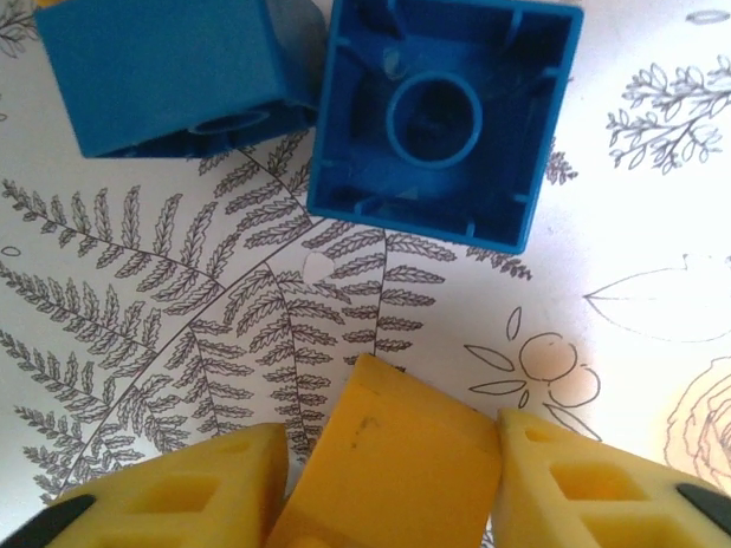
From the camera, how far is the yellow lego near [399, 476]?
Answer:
About 0.078 metres.
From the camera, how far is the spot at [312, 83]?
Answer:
About 0.067 metres.
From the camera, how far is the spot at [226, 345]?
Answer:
About 0.102 metres.
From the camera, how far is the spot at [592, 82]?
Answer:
About 0.076 metres.
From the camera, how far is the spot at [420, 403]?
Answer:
About 0.086 metres.
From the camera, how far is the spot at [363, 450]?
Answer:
About 0.079 metres.
